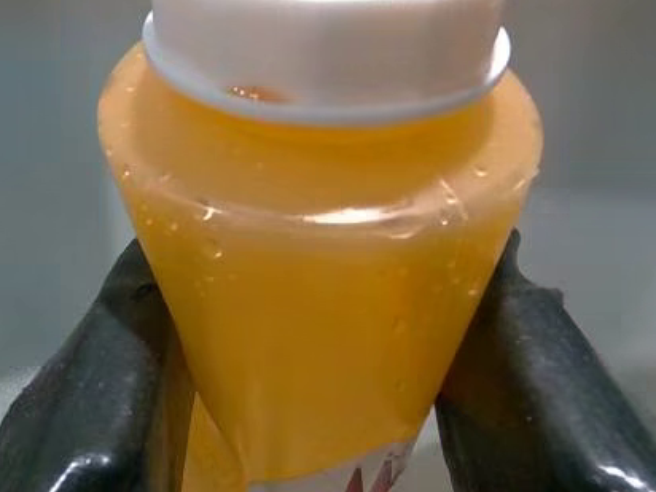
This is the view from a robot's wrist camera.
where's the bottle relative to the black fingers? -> between them
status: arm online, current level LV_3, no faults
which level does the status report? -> The status reports level LV_3.
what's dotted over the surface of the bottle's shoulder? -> small clear droplets or bubbles
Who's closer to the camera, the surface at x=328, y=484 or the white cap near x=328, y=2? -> The white cap near x=328, y=2
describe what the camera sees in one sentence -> A close-up of a clear bottle of orange-yellow liquid with a white cap, between two shiny black gripper fingers against a blurry grey background.
